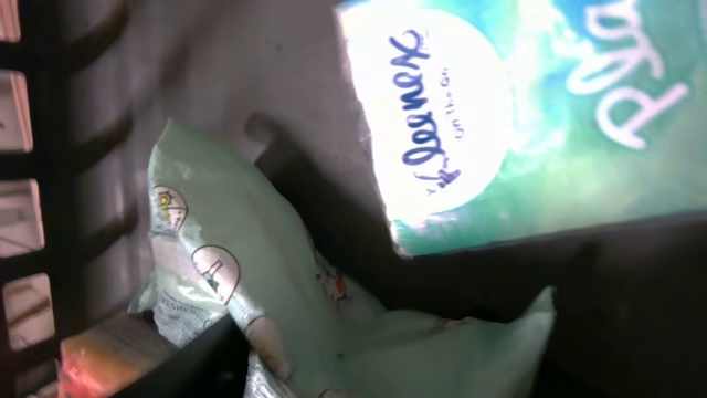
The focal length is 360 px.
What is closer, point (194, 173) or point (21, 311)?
point (194, 173)

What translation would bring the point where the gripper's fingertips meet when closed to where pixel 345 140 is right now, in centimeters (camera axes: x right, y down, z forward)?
(-0.2, -5.0, 0.5)

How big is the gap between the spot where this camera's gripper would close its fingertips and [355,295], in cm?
0.8

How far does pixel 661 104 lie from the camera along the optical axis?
0.172ft

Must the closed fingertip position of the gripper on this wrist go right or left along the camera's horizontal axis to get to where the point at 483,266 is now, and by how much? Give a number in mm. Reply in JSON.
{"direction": "right", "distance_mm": 34}

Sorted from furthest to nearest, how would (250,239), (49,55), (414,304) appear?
(49,55) → (414,304) → (250,239)

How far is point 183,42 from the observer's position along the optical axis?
0.373 ft

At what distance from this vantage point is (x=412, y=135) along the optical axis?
66mm

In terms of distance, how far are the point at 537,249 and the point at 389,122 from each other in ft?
0.163

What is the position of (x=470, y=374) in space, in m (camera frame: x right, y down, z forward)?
(0.023, 0.035, 0.071)

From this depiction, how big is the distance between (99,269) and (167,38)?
9.4 cm

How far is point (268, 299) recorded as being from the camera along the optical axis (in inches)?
2.89

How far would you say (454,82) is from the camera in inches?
2.43

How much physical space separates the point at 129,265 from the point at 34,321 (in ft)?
0.114

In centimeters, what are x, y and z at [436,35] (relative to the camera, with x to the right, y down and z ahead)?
(1.4, -2.8, 6.1)

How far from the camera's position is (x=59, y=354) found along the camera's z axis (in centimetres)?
13.6

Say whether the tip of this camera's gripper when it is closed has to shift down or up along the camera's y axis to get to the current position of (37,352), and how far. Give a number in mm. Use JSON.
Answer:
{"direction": "down", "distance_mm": 22}

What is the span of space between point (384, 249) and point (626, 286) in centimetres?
5.8

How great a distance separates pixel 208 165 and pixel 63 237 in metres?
0.093

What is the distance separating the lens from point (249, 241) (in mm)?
77

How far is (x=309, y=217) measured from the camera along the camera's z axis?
108 millimetres

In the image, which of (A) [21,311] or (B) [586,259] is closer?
(B) [586,259]

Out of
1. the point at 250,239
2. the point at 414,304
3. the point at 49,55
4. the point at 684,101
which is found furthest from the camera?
the point at 49,55

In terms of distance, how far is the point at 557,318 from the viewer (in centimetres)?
8.8

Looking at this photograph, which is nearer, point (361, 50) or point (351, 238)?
point (361, 50)

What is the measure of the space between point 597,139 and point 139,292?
15.6cm

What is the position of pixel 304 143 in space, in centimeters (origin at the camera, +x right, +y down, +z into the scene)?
(-1.5, -1.6, 10.5)
